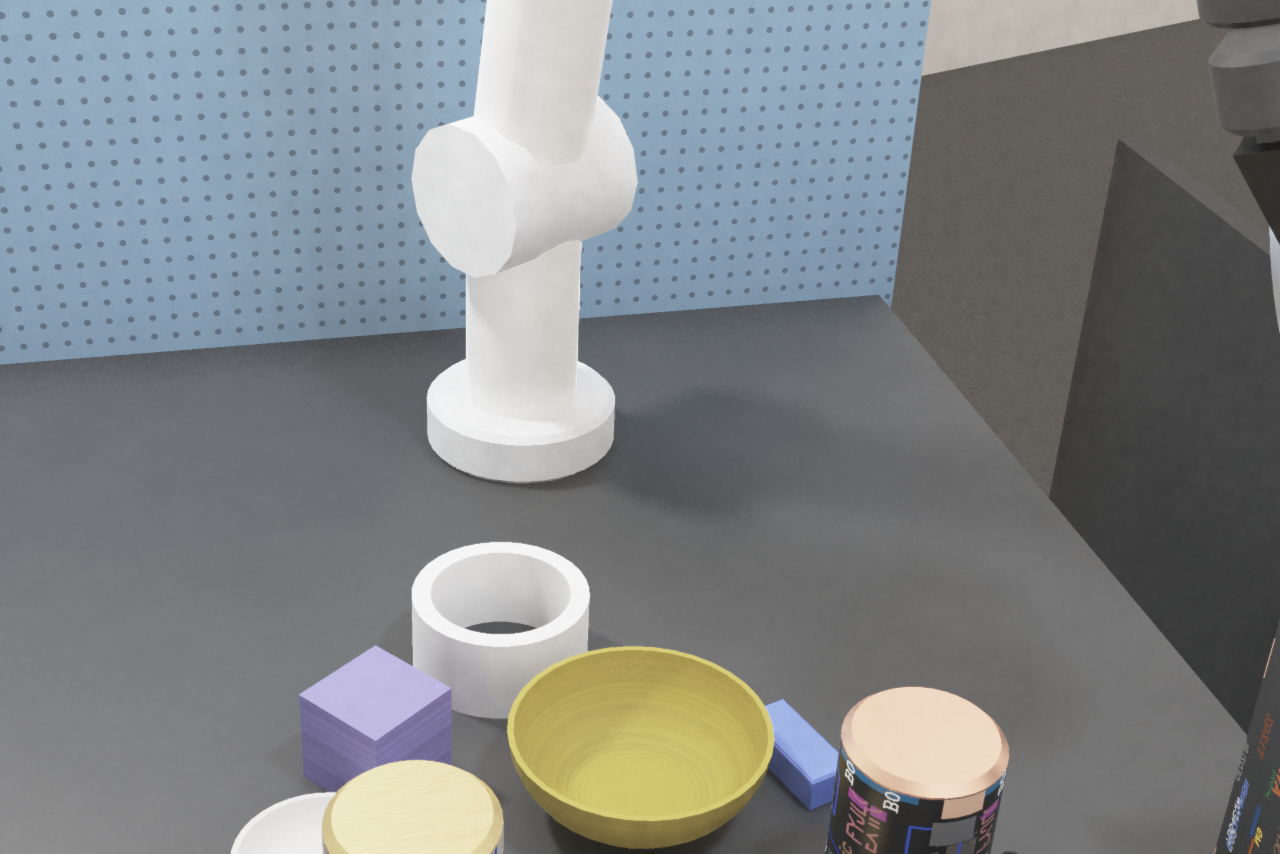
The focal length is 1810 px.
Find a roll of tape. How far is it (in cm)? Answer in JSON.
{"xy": [496, 597], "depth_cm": 102.9}
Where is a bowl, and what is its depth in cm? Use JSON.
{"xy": [640, 745], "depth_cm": 94.4}
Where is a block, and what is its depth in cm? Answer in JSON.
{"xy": [801, 757], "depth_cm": 91.9}
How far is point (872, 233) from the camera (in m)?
1.400
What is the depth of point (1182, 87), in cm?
452.1
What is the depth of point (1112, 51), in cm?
474.0
